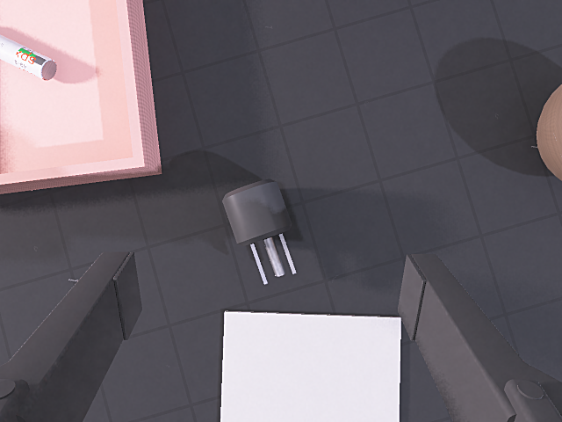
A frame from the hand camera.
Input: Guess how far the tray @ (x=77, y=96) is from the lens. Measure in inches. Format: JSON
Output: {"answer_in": 7.7}
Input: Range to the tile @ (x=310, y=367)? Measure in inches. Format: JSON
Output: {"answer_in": 7.5}
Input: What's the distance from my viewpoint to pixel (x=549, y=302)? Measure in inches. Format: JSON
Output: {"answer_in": 7.5}
